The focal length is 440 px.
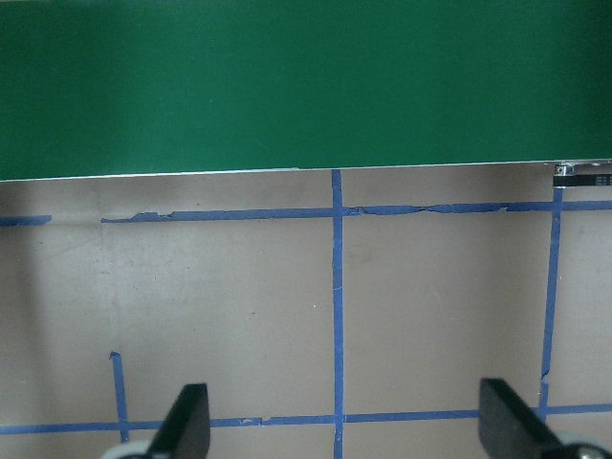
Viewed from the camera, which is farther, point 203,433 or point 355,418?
point 355,418

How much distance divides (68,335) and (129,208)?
15.9cm

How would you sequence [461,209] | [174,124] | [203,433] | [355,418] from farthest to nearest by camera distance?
[355,418]
[461,209]
[174,124]
[203,433]

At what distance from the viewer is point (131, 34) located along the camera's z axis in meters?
0.372

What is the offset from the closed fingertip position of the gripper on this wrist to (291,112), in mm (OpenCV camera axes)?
(-26, -159, 223)

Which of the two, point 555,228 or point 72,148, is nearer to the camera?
point 72,148

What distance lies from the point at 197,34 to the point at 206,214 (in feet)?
0.582

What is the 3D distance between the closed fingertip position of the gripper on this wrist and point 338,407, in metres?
0.380

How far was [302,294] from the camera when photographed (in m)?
0.487

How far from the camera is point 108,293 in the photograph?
48.1cm

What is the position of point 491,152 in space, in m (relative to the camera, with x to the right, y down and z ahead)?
(0.163, -0.068, 0.393)

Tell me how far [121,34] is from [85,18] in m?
0.032

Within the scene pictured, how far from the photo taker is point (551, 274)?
0.492 m

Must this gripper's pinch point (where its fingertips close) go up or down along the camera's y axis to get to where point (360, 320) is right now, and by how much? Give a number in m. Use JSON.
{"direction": "down", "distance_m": 0.044}

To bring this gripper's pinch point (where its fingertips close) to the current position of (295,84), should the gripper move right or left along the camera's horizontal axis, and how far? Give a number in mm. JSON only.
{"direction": "left", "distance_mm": 23}

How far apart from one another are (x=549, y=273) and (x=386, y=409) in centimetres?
23.9

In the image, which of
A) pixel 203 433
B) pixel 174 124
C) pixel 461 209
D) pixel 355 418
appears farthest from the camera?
pixel 355 418

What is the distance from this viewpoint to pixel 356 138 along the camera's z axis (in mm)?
388

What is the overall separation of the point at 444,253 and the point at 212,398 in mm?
305

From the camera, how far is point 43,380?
1.626 ft

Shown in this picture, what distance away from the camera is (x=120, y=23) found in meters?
0.371

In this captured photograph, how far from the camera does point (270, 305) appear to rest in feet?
1.603

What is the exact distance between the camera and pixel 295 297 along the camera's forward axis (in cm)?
48.8

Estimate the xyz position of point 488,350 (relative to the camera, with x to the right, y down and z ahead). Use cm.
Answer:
(20.4, 13.7, 50.4)

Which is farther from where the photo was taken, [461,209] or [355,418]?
[355,418]

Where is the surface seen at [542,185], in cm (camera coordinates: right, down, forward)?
(25.1, -4.8, 47.5)

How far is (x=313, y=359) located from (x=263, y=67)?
0.312 metres
